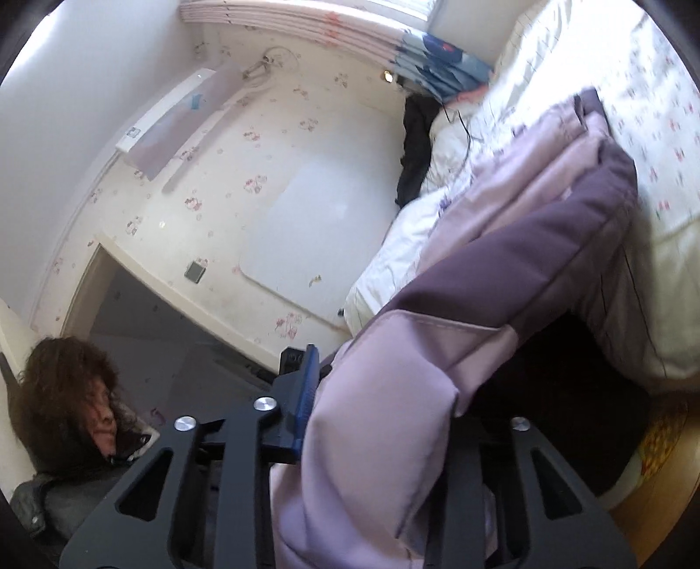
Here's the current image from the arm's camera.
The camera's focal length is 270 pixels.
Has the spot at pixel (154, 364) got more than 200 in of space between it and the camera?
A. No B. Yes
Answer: A
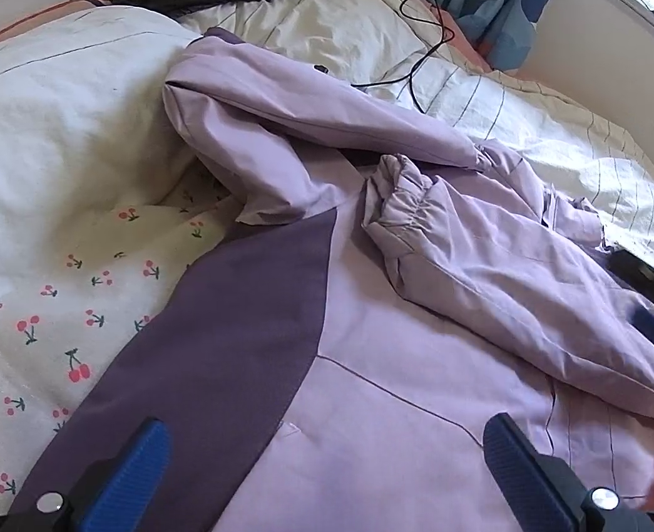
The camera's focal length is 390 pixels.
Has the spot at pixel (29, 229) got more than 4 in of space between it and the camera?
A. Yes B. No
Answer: A
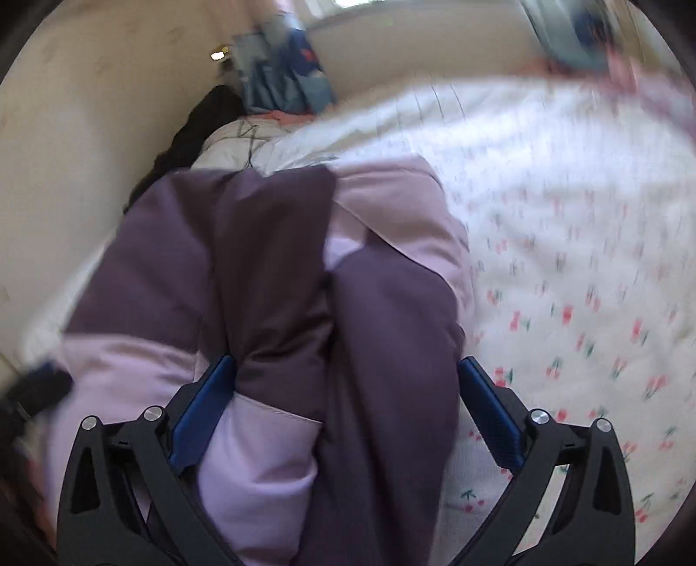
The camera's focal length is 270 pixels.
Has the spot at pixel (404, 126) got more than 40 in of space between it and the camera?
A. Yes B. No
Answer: B
